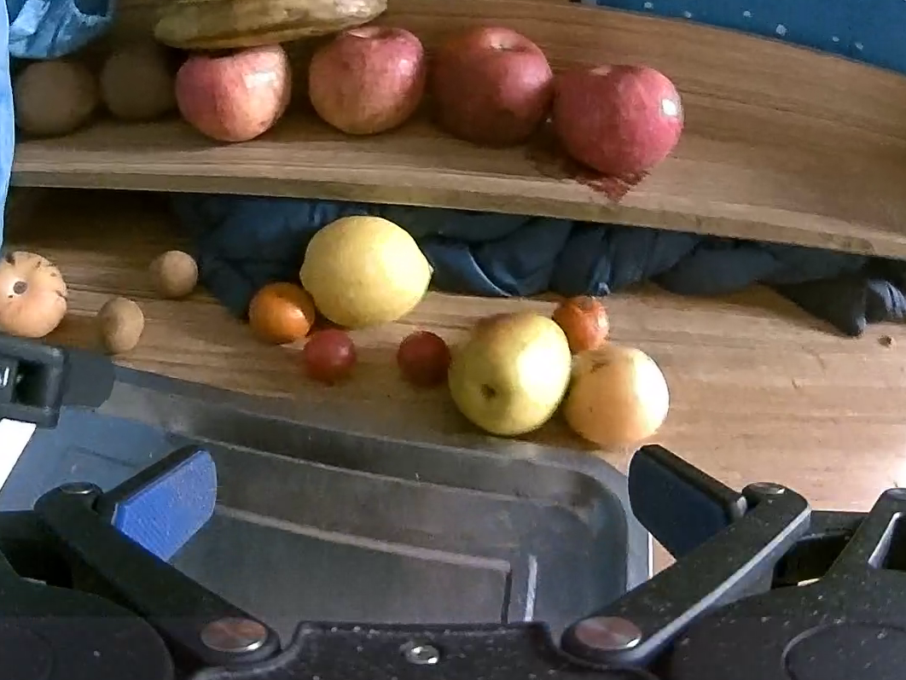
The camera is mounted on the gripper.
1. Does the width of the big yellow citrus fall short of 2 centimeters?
No
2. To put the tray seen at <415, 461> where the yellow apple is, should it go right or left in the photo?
Right
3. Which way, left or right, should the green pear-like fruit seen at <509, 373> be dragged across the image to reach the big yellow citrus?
Left
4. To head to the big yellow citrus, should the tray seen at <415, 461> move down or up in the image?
Up
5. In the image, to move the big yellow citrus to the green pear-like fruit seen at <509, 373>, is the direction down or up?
Down
